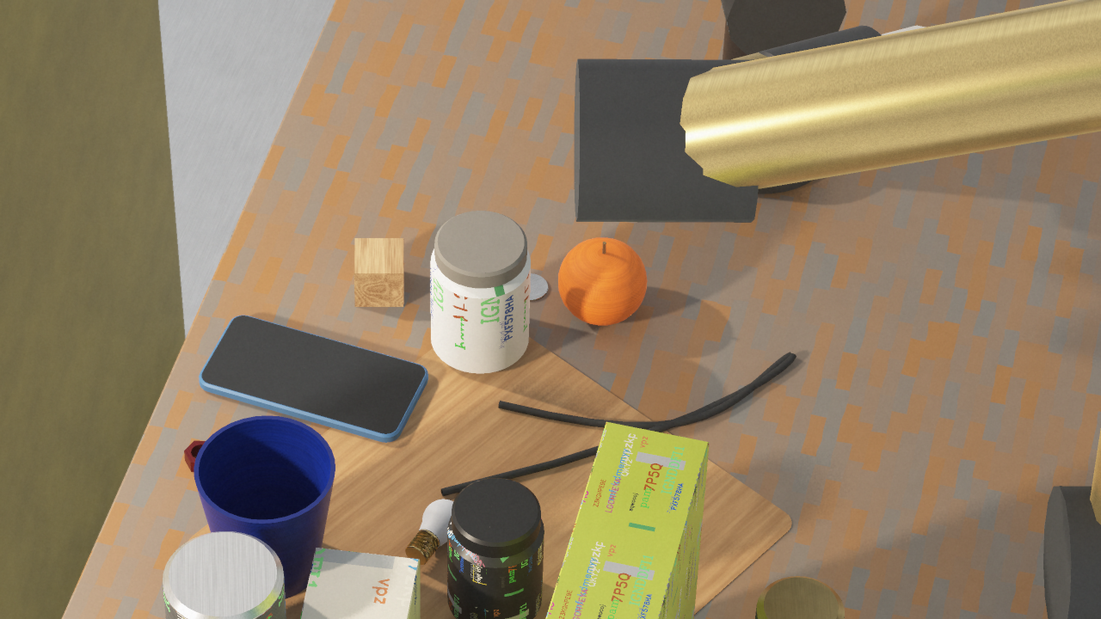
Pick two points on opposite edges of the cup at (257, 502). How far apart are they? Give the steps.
Physical size ≈ 8.6 cm
Endpoints: (199, 492), (326, 515)
Size in the image = √((326 - 199)² + (515 - 492)²) = 129 px
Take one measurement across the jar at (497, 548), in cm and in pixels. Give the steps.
Physical size ≈ 6.0 cm
Endpoints: (447, 548), (543, 548)
Size in the image = 543 - 447 = 96 px
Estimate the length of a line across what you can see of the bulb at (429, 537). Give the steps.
Physical size ≈ 4.4 cm
Endpoints: (419, 558), (448, 500)
Size in the image = √((448 - 419)² + (558 - 500)²) = 65 px
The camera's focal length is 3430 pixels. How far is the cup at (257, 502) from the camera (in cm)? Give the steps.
Depth = focal length · physical size / size in the image = 3430 · 8.6 / 129 = 228.7 cm
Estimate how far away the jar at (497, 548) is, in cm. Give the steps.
Depth = focal length · physical size / size in the image = 3430 · 6.0 / 96 = 214.4 cm
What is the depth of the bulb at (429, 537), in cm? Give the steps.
Depth = focal length · physical size / size in the image = 3430 · 4.4 / 65 = 232.2 cm
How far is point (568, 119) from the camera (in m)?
2.534
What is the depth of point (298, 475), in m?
2.223
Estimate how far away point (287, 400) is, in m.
2.327
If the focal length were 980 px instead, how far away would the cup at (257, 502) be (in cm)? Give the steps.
Depth = focal length · physical size / size in the image = 980 · 8.6 / 129 = 65.3 cm
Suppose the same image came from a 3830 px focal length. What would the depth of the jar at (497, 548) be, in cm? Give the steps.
Depth = focal length · physical size / size in the image = 3830 · 6.0 / 96 = 239.4 cm
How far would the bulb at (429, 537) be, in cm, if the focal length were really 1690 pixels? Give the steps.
Depth = focal length · physical size / size in the image = 1690 · 4.4 / 65 = 114.4 cm
